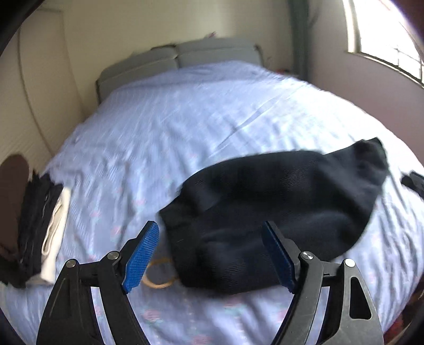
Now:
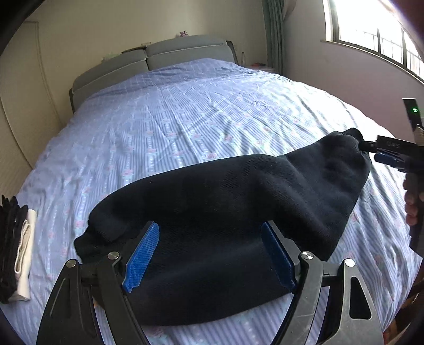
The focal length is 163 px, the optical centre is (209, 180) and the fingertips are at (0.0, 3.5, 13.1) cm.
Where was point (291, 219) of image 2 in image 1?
[342, 204]
